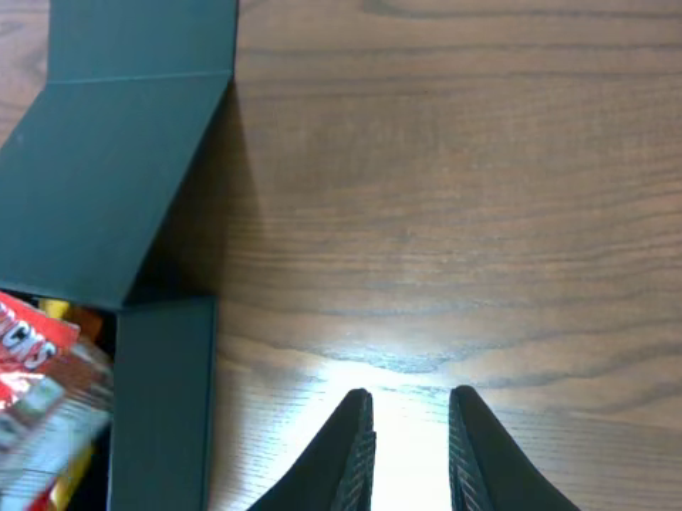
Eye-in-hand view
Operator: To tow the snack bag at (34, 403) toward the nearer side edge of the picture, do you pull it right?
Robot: no
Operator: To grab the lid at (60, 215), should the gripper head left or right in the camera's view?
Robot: left
